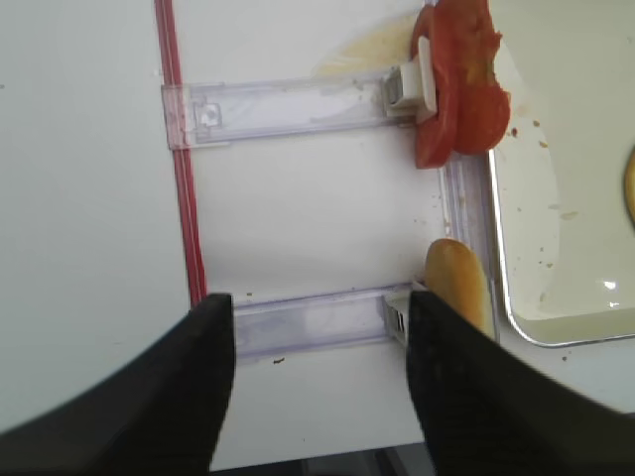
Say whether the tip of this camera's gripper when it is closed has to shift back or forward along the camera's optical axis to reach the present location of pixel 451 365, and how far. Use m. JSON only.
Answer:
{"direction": "back", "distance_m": 0.033}

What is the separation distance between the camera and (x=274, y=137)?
302 millimetres

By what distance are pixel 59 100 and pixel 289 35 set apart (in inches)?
5.67

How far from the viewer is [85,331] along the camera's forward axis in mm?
298

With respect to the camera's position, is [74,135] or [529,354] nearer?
[74,135]

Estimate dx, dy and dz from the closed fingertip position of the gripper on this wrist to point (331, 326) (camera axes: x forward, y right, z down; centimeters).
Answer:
(18.7, 0.7, 4.3)

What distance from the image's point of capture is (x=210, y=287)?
30.2cm

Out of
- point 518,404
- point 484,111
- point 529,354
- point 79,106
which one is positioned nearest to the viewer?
point 518,404

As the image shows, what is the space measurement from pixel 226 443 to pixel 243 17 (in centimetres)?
26.5

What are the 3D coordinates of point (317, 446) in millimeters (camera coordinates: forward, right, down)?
(310, 0, 147)

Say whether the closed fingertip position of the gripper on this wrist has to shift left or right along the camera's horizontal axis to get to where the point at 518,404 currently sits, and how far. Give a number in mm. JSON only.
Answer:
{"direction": "right", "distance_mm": 27}

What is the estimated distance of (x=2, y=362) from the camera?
0.296 meters

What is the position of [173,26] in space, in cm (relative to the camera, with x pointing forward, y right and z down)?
(29.7, -8.8, -11.5)

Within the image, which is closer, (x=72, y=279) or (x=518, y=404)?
(x=518, y=404)

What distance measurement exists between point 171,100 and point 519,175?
8.78 inches

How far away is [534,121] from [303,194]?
0.507 feet

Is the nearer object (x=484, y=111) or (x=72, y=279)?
(x=484, y=111)

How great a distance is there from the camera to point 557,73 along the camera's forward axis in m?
0.312

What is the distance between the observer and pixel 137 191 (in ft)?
0.977

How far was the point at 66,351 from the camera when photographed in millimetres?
298

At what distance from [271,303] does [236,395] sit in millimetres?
61

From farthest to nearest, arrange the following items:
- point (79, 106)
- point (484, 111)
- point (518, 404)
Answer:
point (79, 106) > point (484, 111) > point (518, 404)

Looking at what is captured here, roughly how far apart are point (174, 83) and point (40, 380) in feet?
0.648

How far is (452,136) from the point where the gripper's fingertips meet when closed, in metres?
0.165

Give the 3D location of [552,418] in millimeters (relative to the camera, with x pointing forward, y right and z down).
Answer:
(65, 31, 27)

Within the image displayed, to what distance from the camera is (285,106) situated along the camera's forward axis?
30.3 cm

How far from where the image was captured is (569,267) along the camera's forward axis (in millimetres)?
316
